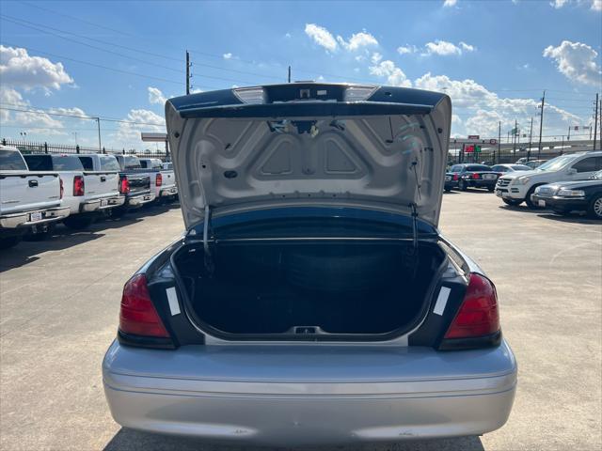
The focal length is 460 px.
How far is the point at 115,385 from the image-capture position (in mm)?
2004

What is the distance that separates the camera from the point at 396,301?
10.0 feet

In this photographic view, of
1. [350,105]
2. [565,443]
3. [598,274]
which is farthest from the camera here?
[598,274]

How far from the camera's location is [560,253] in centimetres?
805

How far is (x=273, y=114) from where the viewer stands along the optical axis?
86.6 inches

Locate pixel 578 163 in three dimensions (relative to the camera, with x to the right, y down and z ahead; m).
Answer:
(8.79, -1.98, 14.55)

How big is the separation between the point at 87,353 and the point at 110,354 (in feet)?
6.77

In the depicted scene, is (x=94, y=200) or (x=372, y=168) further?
(x=94, y=200)

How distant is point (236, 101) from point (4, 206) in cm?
651

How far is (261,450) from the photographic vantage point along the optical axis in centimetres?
259

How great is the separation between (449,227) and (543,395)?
832cm

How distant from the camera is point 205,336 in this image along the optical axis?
2141 millimetres

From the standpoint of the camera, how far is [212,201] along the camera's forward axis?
3.04 meters

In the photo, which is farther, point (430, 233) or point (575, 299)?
point (575, 299)

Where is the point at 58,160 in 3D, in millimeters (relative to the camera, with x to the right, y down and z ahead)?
(-6600, -1781, 12531)

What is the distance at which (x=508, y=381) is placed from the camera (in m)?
1.96

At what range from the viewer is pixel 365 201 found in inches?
120

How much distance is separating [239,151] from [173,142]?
16.1 inches

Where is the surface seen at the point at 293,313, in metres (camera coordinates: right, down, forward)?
(-0.05, 0.58, 3.01)

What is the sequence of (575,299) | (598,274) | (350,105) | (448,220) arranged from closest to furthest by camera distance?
(350,105) → (575,299) → (598,274) → (448,220)

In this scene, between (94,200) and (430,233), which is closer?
(430,233)

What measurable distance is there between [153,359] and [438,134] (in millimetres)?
1908

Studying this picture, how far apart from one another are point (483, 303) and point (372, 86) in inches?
46.1
